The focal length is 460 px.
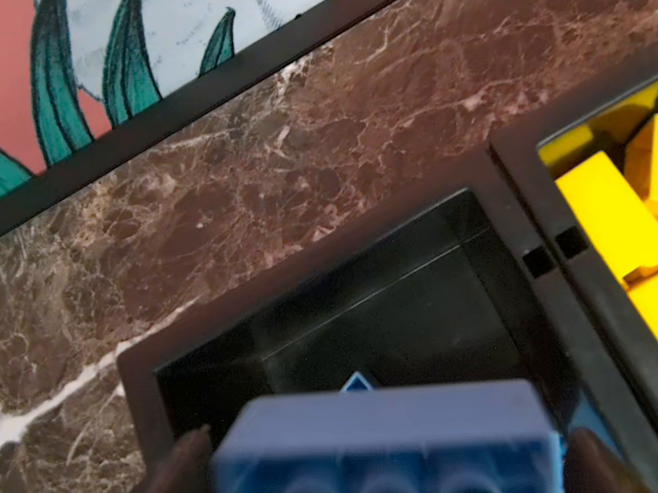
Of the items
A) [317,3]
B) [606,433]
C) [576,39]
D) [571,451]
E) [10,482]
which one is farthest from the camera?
[317,3]

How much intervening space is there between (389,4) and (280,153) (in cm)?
9.1

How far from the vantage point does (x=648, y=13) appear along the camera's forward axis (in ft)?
0.632

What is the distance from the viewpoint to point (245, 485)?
0.282 ft

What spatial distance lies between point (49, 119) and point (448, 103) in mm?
207

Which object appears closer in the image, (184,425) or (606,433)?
(606,433)

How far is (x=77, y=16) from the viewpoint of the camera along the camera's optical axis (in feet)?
0.700

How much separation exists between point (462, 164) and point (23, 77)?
0.214m

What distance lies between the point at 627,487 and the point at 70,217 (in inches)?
10.04

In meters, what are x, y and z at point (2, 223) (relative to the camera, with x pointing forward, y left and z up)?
(0.282, 0.178, 0.014)

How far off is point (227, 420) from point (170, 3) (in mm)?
180

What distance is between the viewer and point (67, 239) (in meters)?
0.249

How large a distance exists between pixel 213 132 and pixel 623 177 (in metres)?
0.190

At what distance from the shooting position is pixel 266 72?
25.3 cm

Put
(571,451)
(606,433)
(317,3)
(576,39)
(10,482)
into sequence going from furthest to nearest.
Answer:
1. (317,3)
2. (10,482)
3. (576,39)
4. (606,433)
5. (571,451)

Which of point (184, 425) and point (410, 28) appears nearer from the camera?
point (184, 425)

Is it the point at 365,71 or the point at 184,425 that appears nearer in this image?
the point at 184,425

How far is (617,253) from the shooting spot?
5.98 inches

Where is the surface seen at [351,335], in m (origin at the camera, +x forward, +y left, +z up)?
(0.204, -0.011, -0.034)

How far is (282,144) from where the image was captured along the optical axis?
22.8 centimetres

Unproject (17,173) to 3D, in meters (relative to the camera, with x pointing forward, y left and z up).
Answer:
(0.281, 0.172, 0.041)

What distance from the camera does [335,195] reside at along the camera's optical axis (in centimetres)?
21.8

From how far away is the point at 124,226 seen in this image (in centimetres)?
24.3
